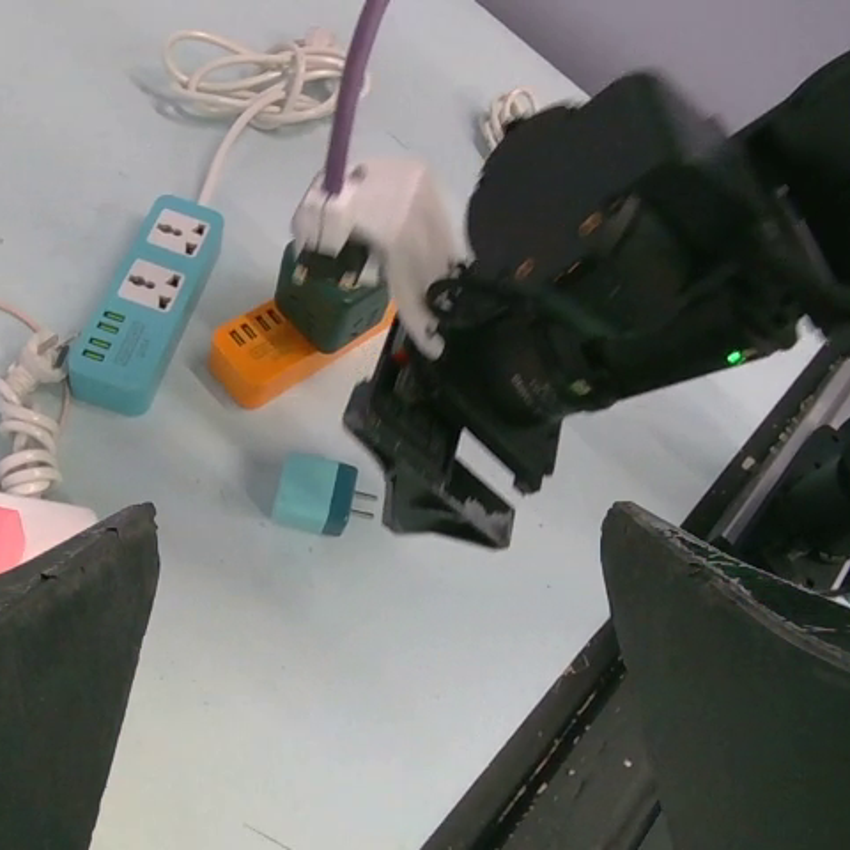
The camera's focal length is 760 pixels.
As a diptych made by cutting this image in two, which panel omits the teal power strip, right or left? Right
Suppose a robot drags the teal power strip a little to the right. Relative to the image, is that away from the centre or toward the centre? Toward the centre
